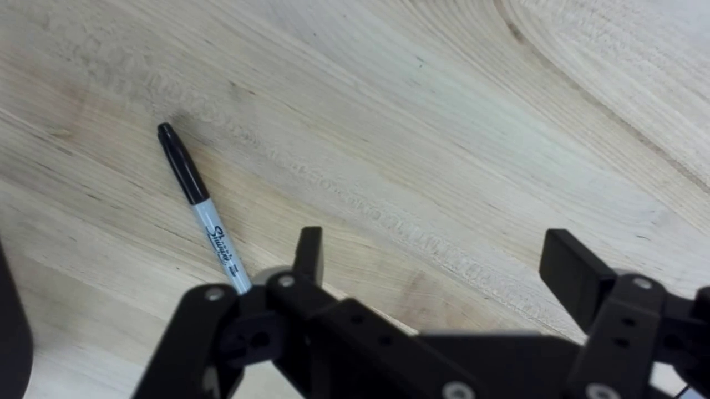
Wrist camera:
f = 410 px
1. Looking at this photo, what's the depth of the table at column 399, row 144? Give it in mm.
260 mm
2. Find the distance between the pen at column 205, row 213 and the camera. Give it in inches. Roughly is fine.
10 in
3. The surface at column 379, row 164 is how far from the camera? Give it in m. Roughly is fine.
0.26 m
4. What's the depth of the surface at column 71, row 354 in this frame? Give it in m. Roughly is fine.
0.30 m
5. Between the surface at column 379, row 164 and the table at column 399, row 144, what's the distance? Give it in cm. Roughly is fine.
2 cm
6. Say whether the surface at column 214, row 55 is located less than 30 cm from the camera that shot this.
yes
